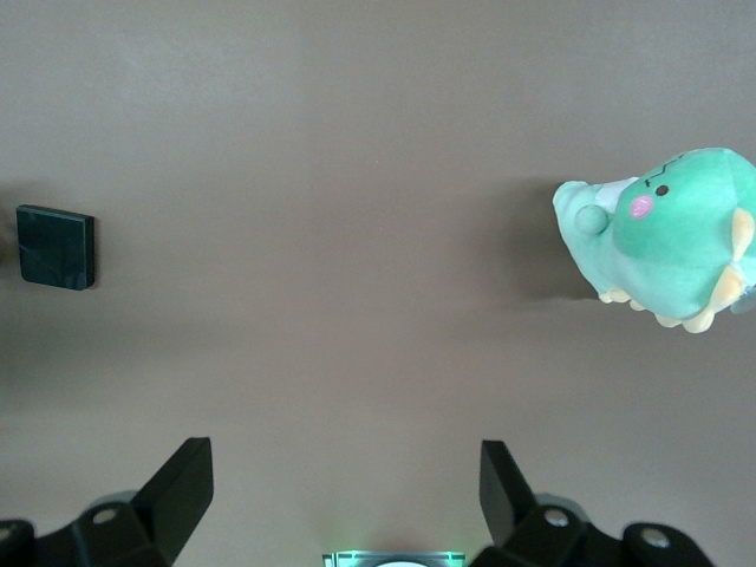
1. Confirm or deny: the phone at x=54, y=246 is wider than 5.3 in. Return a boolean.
false
